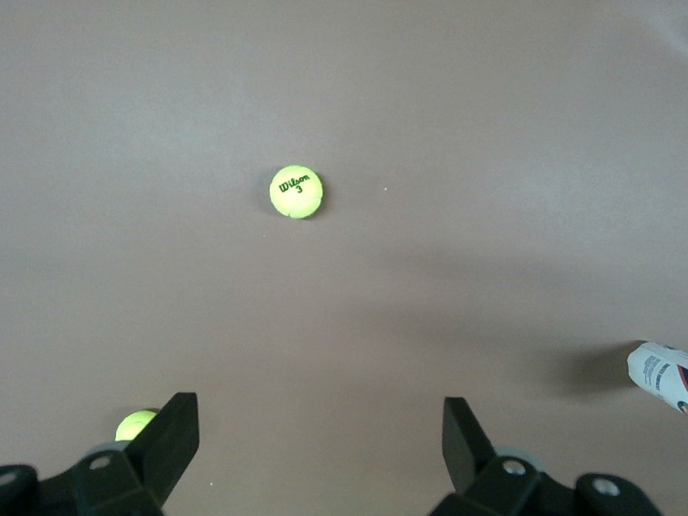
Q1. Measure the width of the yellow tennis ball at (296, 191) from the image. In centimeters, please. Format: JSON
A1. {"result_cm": 6.7}

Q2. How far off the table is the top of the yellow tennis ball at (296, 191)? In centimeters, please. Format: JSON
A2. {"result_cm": 6.1}

